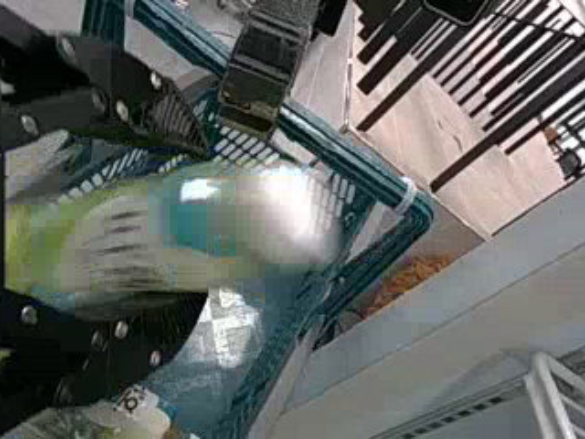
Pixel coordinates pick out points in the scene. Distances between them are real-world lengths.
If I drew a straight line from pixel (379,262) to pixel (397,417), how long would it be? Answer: 15.3 cm
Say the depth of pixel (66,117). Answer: 12.4 cm
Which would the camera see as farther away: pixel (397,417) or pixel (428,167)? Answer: pixel (428,167)
